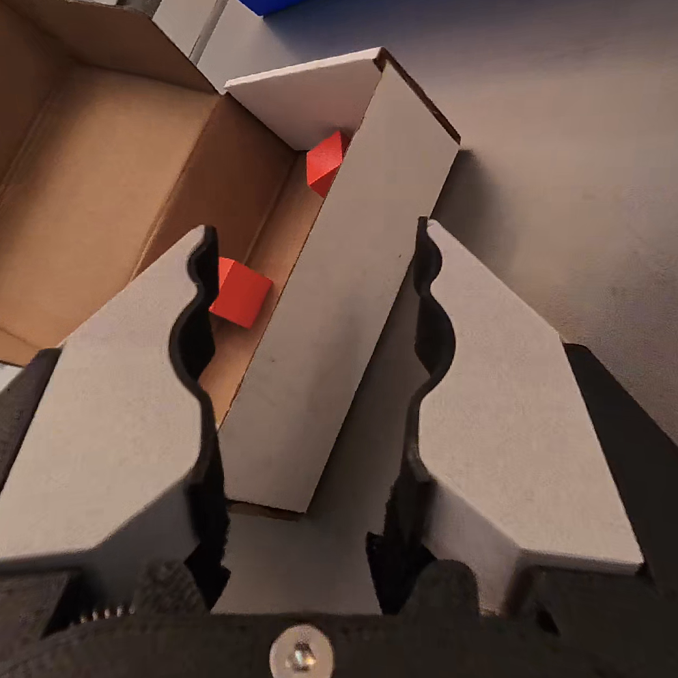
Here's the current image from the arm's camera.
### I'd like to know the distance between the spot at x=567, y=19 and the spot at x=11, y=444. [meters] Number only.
0.225

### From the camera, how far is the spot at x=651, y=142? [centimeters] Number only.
16.3

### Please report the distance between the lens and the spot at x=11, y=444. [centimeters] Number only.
7.6

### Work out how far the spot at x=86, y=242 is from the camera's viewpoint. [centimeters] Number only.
25.2

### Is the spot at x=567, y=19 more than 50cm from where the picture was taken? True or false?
false

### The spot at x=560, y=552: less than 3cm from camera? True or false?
false

